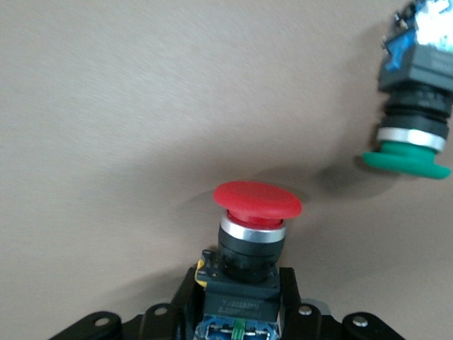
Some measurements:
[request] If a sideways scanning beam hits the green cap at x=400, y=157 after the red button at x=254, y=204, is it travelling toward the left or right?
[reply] right
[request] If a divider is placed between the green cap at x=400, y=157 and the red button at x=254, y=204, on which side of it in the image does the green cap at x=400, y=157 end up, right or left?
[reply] right
